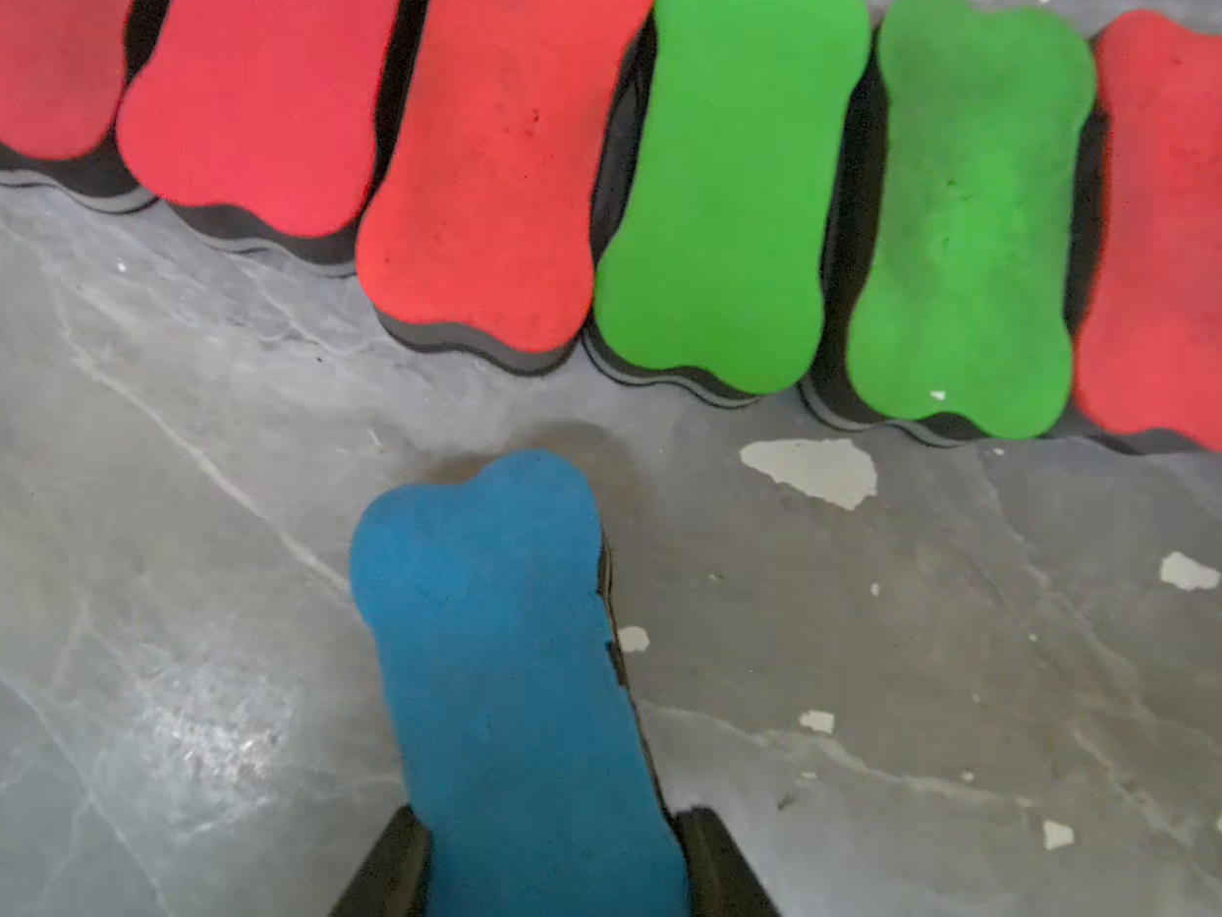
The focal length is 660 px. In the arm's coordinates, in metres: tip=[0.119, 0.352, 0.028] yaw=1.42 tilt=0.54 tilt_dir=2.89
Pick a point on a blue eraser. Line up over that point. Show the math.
Blue eraser: at (502, 646)
Spot straight below the gripper: (548, 844)
Error right in the picture ≈ -0.006 m
Error up in the picture ≈ 0.026 m
Picture right, in the arm's axes = (cos(yaw), sin(yaw)) = (cos(1.42), sin(1.42)) = (0.150, 0.989)
Picture up, in the arm's axes = (-sin(yaw), cos(yaw)) = (-0.989, 0.150)
Move = error right · picture right + error up · picture up = -0.006 · (0.150, 0.989) + 0.026 · (-0.989, 0.150) = (-0.027, -0.002) m
Target = tip + move = (0.119, 0.352) + (-0.027, -0.002) = (0.092, 0.350) m
Length of the move = √((-0.027)² + (-0.002)²) = 0.027 m
Lined up before the move (within 0.02 m)? 0.027 ≥ 0.02, so no
